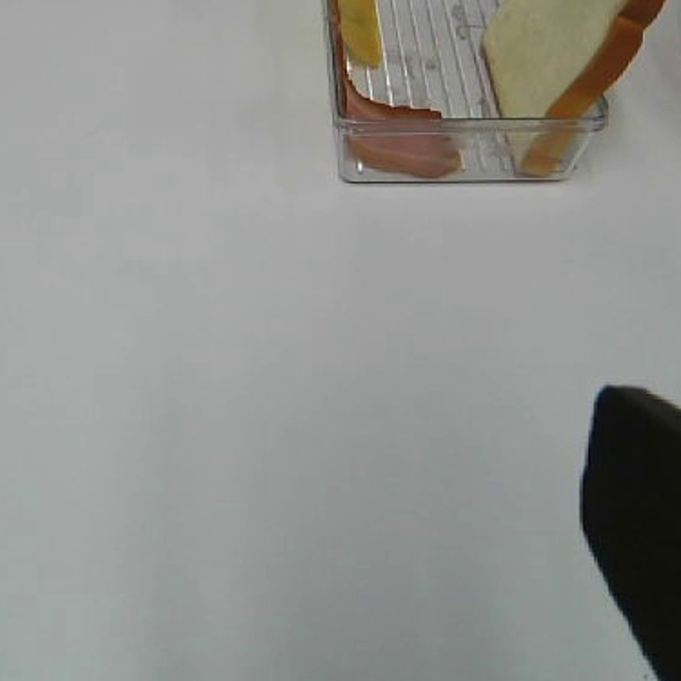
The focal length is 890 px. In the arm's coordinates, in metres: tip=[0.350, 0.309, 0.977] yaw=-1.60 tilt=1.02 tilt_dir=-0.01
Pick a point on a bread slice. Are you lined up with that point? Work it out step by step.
Bread slice: pixel (563, 33)
Going straight down, the gripper lands: below the image
Gap right in the image ≈ 0.159 m
Gap up in the image ≈ 0.297 m
Image right, in the arm's axes = (cos(yaw), sin(yaw)) = (cos(-1.60), sin(-1.60)) = (-0.029, -1.000)
Image up, in the arm's axes = (-sin(yaw), cos(yaw)) = (1.000, -0.029)
Move = gap right × image right + gap up × image up = 0.159 × (-0.029, -1.000) + 0.297 × (1.000, -0.029) = (0.292, -0.168) m
Target = tip + move = (0.350, 0.309) + (0.292, -0.168) = (0.642, 0.141) m
Length of the move = √(0.292² + (-0.168)²) = 0.337 m
Lined up (within 0.02 m)? 0.337 ≥ 0.02, so no
